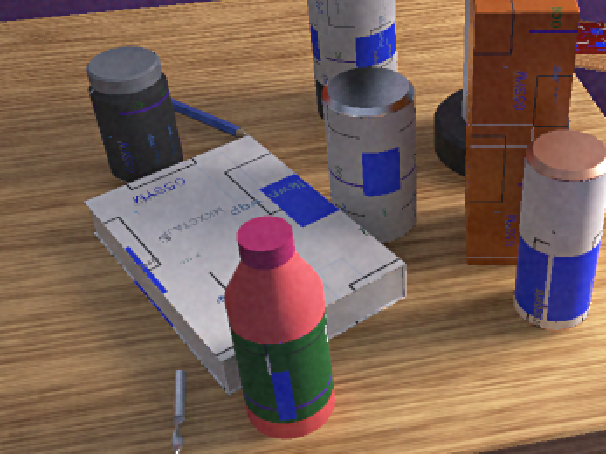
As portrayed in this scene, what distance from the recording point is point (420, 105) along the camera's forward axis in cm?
83.6

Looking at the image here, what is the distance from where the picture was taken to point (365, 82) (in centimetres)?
63.4

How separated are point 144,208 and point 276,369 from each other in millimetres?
231

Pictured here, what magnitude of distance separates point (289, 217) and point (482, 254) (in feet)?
0.480

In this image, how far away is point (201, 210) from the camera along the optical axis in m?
0.684

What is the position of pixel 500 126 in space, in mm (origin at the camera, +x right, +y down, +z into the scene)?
(130, -66, 575)

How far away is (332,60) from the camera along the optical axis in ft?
2.541

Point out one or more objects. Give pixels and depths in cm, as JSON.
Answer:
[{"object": "jar", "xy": [133, 112], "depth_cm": 72.2}, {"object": "can", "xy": [372, 149], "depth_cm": 62.3}, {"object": "box", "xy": [512, 93], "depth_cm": 55.8}, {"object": "bottle", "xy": [280, 332], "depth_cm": 49.1}]

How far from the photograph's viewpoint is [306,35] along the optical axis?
96.6cm

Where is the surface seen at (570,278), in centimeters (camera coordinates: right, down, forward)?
(17.2, 3.3, 55.8)

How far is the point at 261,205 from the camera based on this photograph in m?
0.682

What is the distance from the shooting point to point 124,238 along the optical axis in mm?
666

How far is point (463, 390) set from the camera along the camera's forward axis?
0.562 metres

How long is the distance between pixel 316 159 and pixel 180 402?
28.3 cm
